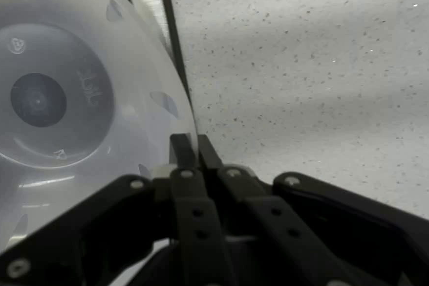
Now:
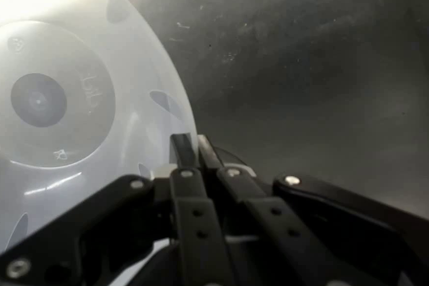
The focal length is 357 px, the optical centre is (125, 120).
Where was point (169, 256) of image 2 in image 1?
on the gripper
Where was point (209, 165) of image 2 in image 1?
on the gripper
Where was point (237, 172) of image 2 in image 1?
on the gripper
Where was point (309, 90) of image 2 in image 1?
hidden
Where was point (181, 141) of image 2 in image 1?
on the gripper
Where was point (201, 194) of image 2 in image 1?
on the gripper
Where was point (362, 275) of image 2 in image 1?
on the gripper
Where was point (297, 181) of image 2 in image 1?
on the gripper
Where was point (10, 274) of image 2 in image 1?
on the gripper
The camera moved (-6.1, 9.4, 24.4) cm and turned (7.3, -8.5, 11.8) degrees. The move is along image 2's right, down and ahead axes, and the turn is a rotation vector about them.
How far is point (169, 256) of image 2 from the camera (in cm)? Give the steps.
Same point in image 1: it moves with the camera, so can't triangulate
Depth by eye ≈ 8.7 cm
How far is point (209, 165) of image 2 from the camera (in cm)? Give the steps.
Same point in image 1: it moves with the camera, so can't triangulate
Depth by eye ≈ 13.5 cm
